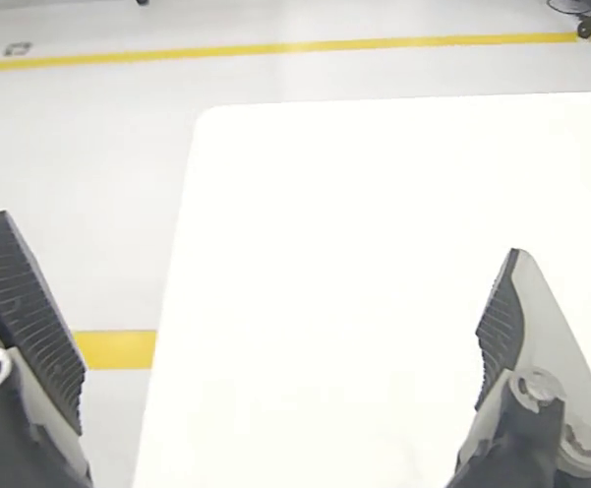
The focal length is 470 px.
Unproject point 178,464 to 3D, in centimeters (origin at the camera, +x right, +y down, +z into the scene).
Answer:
(-6.6, 12.4, 26.2)

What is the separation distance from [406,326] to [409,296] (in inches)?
0.95

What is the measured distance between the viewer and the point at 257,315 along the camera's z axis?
1.059 feet

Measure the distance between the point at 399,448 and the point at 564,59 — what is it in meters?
2.307

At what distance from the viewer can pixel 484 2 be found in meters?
2.463

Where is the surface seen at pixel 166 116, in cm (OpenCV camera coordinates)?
(-51.5, -51.0, 185.1)

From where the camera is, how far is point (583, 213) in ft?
1.246

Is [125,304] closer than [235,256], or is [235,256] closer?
[235,256]

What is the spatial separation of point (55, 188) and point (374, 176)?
148.5cm

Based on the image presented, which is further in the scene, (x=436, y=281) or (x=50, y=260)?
(x=50, y=260)

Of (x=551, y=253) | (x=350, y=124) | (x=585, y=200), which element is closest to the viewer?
(x=551, y=253)

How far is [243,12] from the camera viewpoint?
97.14 inches

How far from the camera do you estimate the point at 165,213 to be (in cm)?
148.9

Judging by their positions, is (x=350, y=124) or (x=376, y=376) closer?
(x=376, y=376)

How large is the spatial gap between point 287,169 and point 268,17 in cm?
230.7

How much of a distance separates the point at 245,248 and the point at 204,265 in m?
0.034

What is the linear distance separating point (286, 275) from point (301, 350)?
0.060m

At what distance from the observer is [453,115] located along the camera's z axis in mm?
466

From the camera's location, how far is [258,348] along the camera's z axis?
30.7cm

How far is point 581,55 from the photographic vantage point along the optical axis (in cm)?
206.4

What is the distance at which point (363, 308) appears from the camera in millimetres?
326

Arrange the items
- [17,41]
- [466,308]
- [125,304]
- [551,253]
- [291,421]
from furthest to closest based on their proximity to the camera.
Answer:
[17,41] → [125,304] → [551,253] → [466,308] → [291,421]

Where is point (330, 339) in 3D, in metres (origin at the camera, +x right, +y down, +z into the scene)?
(0.023, 0.063, 0.311)
